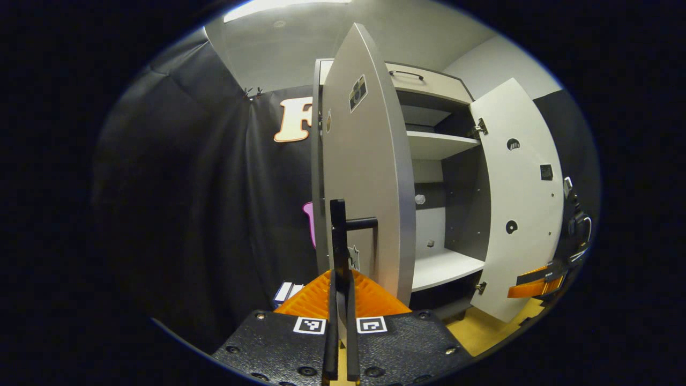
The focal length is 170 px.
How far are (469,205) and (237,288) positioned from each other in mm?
980

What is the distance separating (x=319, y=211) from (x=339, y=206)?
217 millimetres

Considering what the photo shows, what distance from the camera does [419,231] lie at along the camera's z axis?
65.1 cm

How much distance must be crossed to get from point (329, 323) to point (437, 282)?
46.2 centimetres

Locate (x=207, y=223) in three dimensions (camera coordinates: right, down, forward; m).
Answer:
(-0.461, 0.107, 0.440)

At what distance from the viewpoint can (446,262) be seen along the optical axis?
0.488 m

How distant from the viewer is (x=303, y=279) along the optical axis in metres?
0.740

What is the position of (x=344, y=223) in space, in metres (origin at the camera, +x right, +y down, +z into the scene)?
(0.001, 0.022, 0.119)

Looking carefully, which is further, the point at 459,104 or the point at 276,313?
the point at 459,104

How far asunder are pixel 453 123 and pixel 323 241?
64.8cm

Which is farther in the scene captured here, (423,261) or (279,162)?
(279,162)

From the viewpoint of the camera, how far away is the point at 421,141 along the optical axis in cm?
42.3

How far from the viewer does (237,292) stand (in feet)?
1.645

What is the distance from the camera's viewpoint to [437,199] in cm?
65.3

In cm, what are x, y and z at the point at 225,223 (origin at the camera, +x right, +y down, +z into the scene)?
(-46.4, 12.5, 55.7)

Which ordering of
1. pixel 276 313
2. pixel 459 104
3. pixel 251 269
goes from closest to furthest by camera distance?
pixel 276 313, pixel 459 104, pixel 251 269

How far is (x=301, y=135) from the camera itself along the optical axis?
0.759m

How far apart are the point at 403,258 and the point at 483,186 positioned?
51.1cm

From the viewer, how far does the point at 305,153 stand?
779 millimetres

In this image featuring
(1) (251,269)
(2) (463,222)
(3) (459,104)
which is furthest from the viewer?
(1) (251,269)

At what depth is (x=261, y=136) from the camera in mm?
763

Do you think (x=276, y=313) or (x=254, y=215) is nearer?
(x=276, y=313)

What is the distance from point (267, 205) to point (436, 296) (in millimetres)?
857
